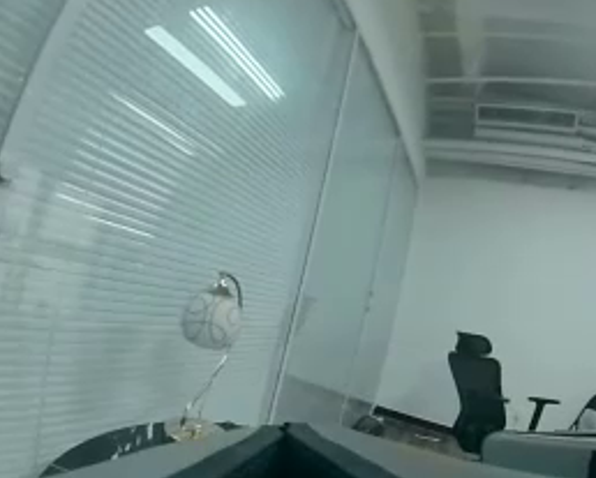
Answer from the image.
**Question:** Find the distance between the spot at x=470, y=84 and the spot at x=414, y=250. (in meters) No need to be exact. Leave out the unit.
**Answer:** 1.6

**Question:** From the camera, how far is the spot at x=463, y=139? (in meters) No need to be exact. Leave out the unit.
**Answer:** 3.0

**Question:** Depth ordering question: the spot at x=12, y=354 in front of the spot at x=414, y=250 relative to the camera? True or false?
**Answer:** true

